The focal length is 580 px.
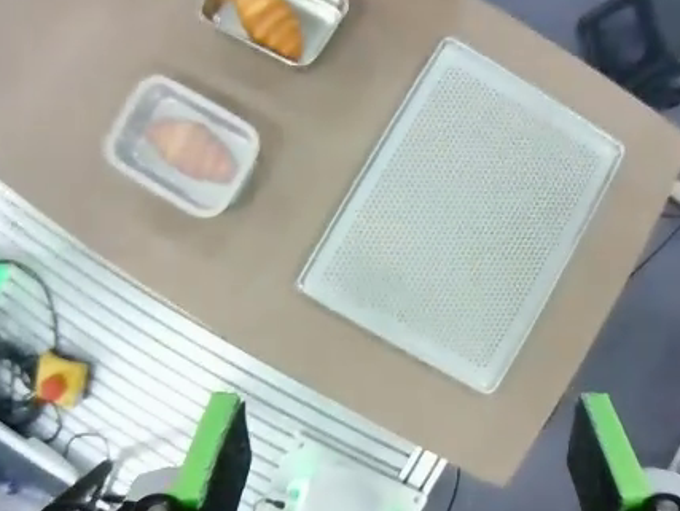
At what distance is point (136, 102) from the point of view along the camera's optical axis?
2.368 feet

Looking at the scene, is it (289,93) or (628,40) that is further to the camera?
(628,40)

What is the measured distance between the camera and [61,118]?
0.786 metres

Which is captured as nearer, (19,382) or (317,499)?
(317,499)

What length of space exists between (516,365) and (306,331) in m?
0.292

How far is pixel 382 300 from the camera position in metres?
0.767

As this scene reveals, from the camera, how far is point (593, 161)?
75.4 centimetres

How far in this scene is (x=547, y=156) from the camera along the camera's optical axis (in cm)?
75.7

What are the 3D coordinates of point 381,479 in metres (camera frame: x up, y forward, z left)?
(-0.368, 0.897, -0.062)

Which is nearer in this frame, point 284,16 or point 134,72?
point 284,16

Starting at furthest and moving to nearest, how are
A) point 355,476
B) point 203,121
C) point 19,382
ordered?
point 19,382 → point 355,476 → point 203,121

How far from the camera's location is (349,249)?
2.520ft

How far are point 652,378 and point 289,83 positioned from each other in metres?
1.495

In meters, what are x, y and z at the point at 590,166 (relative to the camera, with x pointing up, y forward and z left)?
(0.127, 0.755, -0.351)

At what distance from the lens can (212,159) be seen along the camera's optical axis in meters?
0.774

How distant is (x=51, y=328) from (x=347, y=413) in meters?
0.540

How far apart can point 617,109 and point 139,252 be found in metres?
0.716

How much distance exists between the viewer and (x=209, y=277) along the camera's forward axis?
0.778m

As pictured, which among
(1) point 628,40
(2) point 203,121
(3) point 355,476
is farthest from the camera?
(1) point 628,40

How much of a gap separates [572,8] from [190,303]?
1539 millimetres

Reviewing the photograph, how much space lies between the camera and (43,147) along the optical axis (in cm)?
78.8

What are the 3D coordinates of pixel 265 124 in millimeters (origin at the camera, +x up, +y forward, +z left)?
(178, 773, 105)

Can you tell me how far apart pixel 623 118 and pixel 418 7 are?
0.341m
